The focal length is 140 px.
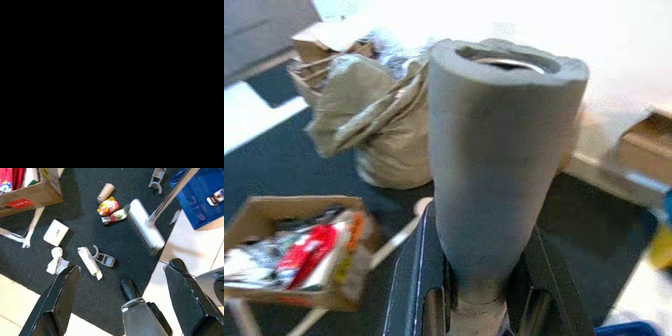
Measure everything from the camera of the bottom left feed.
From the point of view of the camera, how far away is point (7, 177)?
1.909 feet

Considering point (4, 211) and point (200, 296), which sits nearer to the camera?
point (200, 296)

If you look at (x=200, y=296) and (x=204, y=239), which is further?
(x=204, y=239)

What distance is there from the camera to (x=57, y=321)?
69 millimetres

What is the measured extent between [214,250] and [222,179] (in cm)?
32.5

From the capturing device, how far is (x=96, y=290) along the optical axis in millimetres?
667

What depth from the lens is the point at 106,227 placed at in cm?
66.9

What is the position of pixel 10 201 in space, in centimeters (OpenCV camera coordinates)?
(-42.9, -21.5, 59.2)

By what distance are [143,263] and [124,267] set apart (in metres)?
0.091

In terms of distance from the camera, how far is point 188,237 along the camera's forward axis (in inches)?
25.57

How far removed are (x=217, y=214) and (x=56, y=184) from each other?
29.38 inches

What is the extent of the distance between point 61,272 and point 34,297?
0.730 meters

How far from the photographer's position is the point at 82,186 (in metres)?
0.689

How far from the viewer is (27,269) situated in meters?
0.701

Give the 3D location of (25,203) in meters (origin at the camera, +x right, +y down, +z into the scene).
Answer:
(-0.388, -0.222, 0.632)

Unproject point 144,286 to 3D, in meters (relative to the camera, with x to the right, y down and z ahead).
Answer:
(0.148, 0.157, 0.652)

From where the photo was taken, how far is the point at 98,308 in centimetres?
66.6

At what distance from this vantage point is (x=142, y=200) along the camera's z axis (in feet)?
2.168

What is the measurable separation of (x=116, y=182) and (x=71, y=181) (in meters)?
0.222

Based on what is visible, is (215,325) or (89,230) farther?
(89,230)

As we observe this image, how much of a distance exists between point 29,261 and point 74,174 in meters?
0.488
